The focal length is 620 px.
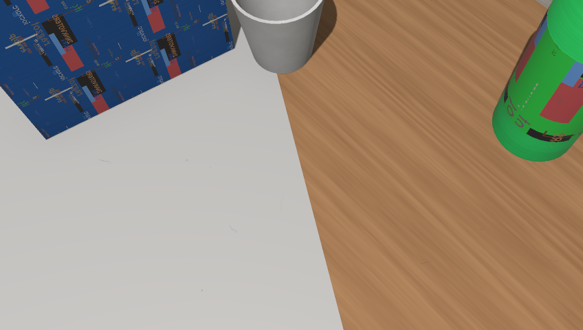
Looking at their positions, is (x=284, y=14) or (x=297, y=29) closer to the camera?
(x=297, y=29)

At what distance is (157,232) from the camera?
547mm

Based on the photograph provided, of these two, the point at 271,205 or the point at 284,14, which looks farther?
the point at 284,14

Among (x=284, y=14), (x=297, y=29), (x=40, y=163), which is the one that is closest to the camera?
(x=297, y=29)

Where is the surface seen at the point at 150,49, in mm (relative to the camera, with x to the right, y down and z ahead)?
(-127, -104, 560)

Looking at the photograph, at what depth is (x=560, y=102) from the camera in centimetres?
47.6

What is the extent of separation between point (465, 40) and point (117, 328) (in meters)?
0.423

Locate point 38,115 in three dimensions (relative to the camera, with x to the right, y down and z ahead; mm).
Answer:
(-225, -44, 554)

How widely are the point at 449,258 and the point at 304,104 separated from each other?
0.195m

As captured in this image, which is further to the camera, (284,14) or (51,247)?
(284,14)

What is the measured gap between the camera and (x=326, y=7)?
2.113 feet

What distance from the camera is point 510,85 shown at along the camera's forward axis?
530mm

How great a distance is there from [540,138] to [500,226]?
8.2 centimetres

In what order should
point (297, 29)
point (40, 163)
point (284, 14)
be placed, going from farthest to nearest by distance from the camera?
point (284, 14), point (40, 163), point (297, 29)

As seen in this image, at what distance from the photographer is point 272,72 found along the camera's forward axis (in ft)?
2.009

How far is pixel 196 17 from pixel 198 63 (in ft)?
0.217

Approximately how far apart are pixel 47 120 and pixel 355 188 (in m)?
0.286

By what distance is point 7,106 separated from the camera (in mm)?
605

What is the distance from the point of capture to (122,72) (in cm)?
56.6

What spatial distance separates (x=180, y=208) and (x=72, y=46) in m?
0.164

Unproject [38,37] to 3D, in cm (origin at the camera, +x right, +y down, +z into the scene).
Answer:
(-19.5, -9.8, 48.0)

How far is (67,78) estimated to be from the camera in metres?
0.535

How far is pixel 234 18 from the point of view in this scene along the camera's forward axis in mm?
641
